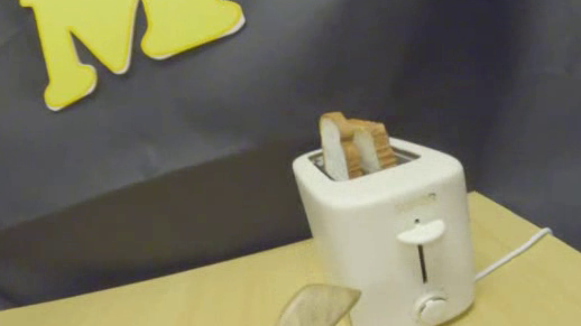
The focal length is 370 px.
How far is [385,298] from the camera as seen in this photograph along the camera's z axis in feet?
0.97

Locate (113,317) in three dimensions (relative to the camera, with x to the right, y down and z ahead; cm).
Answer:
(-27.7, 25.5, 47.7)

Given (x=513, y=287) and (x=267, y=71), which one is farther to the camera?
(x=267, y=71)

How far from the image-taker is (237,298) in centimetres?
45.4

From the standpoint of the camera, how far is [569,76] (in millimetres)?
454

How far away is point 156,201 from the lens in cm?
55.5

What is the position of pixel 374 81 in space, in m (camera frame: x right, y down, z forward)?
(0.111, -0.130, 0.486)

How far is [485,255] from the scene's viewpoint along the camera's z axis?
39.3 cm

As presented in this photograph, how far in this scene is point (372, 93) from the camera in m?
0.49

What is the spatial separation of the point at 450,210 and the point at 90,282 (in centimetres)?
67.4

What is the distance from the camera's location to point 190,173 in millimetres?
535

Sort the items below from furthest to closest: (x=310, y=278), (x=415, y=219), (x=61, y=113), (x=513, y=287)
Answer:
(x=61, y=113) → (x=310, y=278) → (x=513, y=287) → (x=415, y=219)

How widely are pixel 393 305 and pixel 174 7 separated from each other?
491 millimetres

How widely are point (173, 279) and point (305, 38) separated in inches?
18.12

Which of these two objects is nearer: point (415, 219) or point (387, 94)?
point (415, 219)

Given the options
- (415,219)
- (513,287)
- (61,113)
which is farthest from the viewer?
(61,113)

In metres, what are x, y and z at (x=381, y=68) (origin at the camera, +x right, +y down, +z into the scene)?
(0.120, -0.149, 0.479)

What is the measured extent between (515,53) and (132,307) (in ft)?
2.40

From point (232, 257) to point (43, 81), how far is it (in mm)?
480

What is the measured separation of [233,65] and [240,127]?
0.10 metres

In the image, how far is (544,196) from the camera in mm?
520

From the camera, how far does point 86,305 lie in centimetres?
54.5

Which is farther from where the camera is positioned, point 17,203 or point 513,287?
point 17,203
